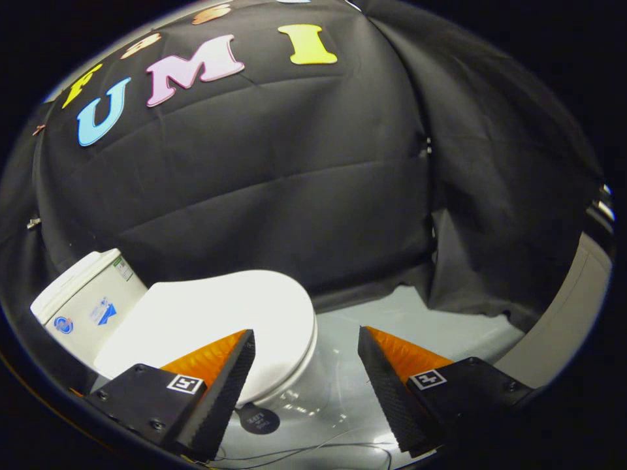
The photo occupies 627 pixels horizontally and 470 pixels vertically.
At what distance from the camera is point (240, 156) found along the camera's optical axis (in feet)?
1.948

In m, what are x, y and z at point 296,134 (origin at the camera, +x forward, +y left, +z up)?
(0.599, 0.051, 0.359)

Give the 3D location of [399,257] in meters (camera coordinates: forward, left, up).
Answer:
(0.862, -0.368, -0.107)

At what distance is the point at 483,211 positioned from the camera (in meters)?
0.573

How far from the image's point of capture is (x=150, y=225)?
600mm

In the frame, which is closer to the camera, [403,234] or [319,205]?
[319,205]

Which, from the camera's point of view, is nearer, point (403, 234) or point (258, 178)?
point (258, 178)

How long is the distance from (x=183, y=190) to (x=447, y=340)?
107.1 centimetres

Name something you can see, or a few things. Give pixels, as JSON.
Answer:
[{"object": "round dark tag", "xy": [260, 418]}, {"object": "pale panel", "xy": [562, 313]}]

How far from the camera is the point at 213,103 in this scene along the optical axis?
1.636ft

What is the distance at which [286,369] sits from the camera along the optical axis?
0.220 meters

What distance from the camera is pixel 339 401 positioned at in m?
0.415

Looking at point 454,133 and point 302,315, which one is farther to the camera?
point 454,133

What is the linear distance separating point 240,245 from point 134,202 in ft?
1.462

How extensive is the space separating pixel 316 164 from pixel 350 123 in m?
0.202

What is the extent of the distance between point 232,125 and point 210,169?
0.174 meters

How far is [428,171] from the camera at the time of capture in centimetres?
72.8

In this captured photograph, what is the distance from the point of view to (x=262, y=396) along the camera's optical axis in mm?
187
